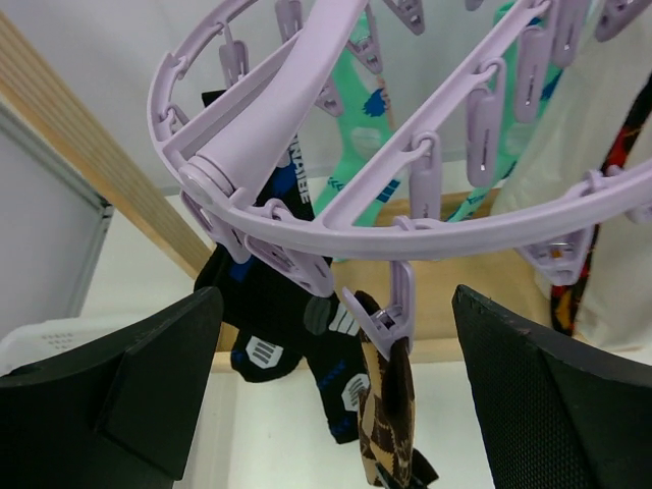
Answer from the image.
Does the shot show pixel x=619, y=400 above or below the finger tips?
below
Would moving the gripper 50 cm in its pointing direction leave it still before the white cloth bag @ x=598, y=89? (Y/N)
N
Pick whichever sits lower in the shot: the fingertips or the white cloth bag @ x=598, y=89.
the fingertips
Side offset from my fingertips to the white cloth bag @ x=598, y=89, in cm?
24 to the right
